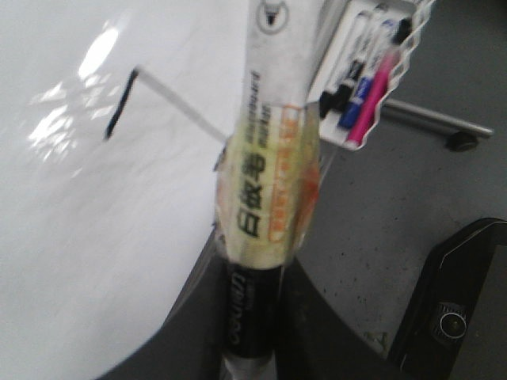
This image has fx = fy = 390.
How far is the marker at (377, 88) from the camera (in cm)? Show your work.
True size: about 16.0 cm
Opposite edges: (351, 147), (409, 19)
Size in pixels = sqrt((409 - 351)^2 + (147 - 19)^2) = 141 px
Depth = focal length * true size / size in pixels = 390 * 16.0 / 141 = 44.3 cm
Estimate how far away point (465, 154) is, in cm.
103.6
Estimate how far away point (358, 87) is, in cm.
42.8
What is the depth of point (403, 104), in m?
1.027
